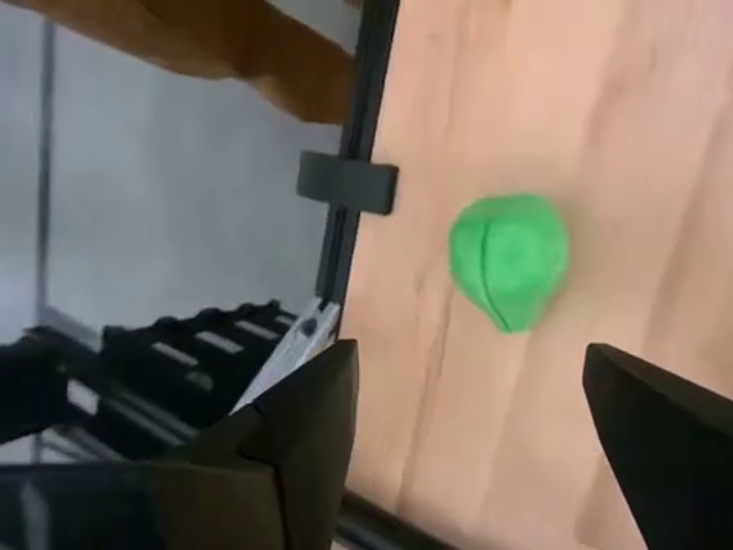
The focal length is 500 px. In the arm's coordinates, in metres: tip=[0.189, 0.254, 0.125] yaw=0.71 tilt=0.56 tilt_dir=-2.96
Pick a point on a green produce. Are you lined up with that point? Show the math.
Green produce: pixel (509, 260)
Spot straight below the gripper: (577, 298)
Gap right in the picture ≈ -0.017 m
Gap up in the picture ≈ 0.019 m
Picture right, in the arm's axes = (cos(yaw), sin(yaw)) = (cos(0.71), sin(0.71)) = (0.758, 0.652)
Picture up, in the arm's axes = (-sin(yaw), cos(yaw)) = (-0.652, 0.758)
Move = gap right × picture right + gap up × picture up = -0.017 × (0.758, 0.652) + 0.019 × (-0.652, 0.758) = (-0.025, 0.003) m
Target = tip + move = (0.189, 0.254) + (-0.025, 0.003) = (0.164, 0.257) m
Distance to move = √((-0.025)² + 0.003²) = 0.025 m
Lined up (within 0.02 m)? 0.025 ≥ 0.02, so no
